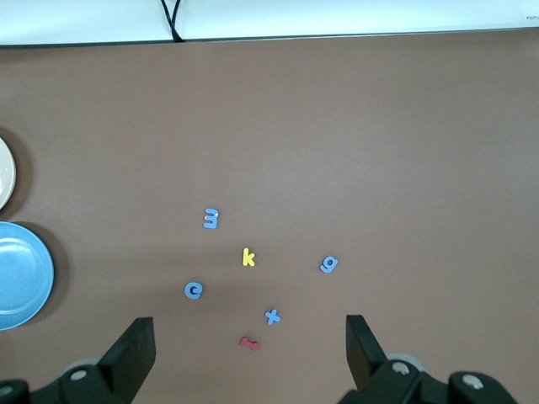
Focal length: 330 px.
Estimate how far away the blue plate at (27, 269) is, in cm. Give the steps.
True size ≈ 16.5 cm
Opposite edges: (26, 230), (26, 321)
Apparent size = 321 − 230 = 91 px
Distance = focal length × true size ÷ apparent size = 330 × 16.5 ÷ 91 = 59.8 cm
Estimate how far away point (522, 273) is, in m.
0.636
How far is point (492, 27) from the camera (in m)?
0.645
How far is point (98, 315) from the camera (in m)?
0.616
